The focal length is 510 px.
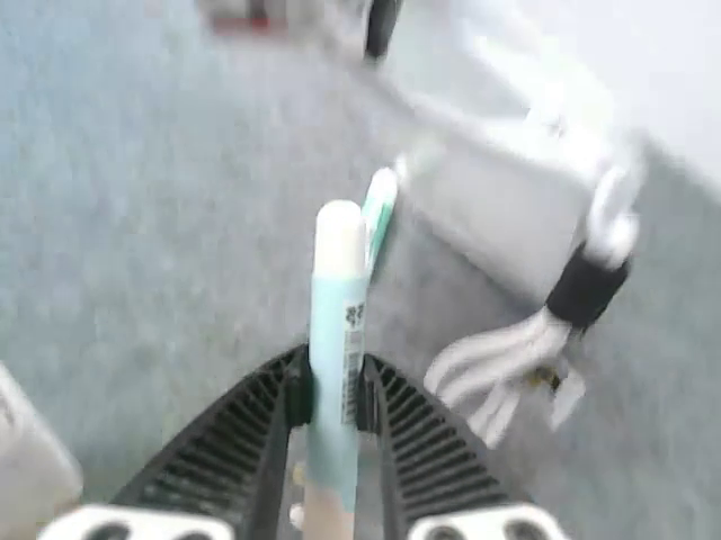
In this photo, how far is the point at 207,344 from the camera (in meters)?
0.30

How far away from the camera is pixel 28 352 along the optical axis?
29.5 cm

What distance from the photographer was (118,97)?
1.449 ft

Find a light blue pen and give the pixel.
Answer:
[338, 325]

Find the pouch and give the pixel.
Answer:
[506,190]

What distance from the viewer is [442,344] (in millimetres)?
334

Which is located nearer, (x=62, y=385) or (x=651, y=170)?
(x=62, y=385)

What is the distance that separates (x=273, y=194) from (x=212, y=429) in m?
0.32

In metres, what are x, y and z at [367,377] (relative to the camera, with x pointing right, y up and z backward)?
(-0.001, -0.025, -0.120)

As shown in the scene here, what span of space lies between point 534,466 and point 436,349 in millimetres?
89

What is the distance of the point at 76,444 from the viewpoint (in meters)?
0.27

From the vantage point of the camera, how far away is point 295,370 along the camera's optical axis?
0.12 metres

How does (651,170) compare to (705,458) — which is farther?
(651,170)

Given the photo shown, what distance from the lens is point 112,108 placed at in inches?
16.98

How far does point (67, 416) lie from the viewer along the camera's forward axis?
27.6 centimetres

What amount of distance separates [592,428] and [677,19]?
388 millimetres

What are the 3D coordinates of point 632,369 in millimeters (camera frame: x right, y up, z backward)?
(187, -70, -363)

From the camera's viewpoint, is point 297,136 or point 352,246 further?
point 297,136

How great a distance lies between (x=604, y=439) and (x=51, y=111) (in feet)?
1.60
